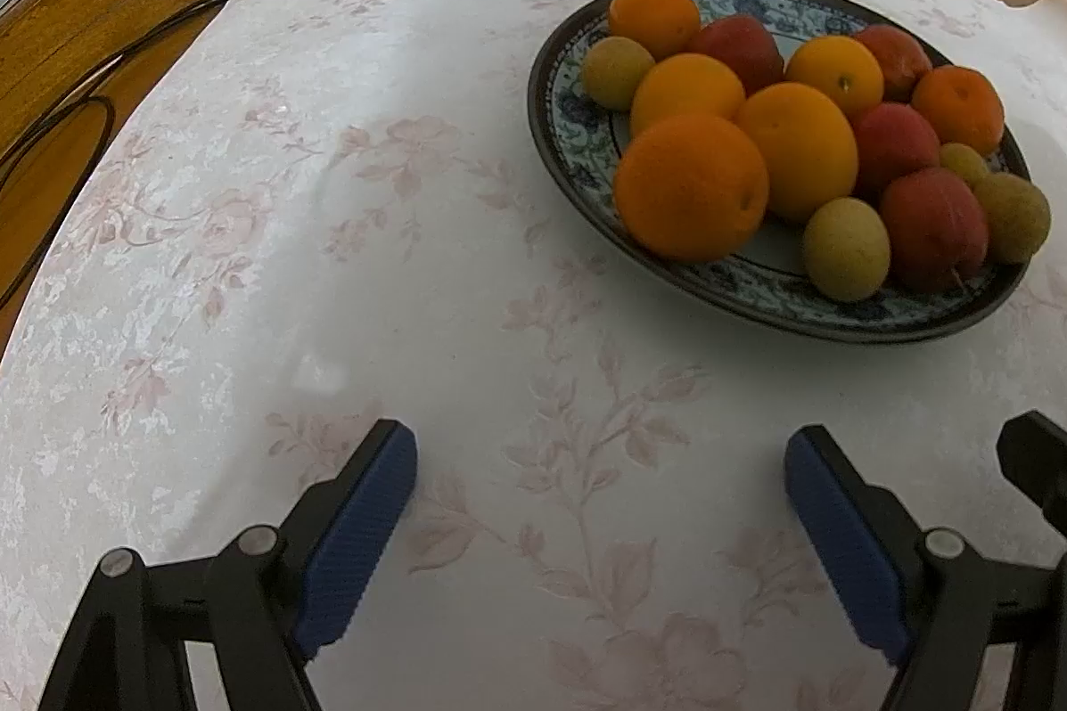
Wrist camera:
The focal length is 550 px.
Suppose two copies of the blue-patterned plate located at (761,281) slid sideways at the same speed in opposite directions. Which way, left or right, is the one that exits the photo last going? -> Left.
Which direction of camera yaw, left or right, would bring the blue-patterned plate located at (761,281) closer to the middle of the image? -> Right.
